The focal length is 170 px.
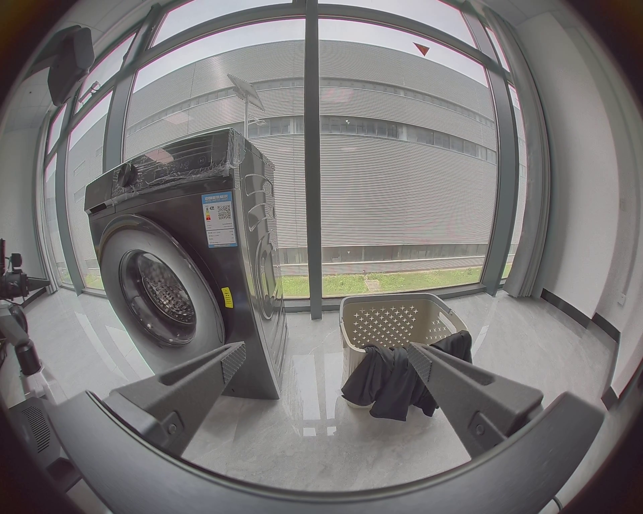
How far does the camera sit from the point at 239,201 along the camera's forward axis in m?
0.316

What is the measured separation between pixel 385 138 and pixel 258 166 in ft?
2.603

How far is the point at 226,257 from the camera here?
0.334 meters

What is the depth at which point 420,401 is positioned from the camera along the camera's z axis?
38.4cm

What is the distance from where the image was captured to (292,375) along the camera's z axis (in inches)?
25.21

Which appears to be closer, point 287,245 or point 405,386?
point 405,386

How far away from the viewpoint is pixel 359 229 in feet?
3.299

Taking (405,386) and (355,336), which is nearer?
(405,386)

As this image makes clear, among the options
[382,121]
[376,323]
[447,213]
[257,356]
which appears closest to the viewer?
[257,356]

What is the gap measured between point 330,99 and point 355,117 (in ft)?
0.565

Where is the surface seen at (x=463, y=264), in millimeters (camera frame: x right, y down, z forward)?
(1116, 60, 1141)

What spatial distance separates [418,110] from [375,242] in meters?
0.877

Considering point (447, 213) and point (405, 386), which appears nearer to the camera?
point (405, 386)

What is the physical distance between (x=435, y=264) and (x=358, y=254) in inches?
23.79

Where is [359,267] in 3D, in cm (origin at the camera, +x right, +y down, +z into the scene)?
(23.9, 6.5, 108.7)

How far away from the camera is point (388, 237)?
3.386 feet

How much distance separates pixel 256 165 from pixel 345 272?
82.5 centimetres

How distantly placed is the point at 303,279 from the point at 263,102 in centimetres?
107.4

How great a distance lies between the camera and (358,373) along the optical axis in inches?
15.01

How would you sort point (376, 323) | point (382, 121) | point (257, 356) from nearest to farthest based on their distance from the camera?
1. point (257, 356)
2. point (376, 323)
3. point (382, 121)

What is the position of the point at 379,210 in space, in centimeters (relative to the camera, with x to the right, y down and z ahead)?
(33.8, -27.2, 97.6)

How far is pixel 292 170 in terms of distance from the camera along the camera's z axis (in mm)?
865

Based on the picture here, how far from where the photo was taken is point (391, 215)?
0.987m
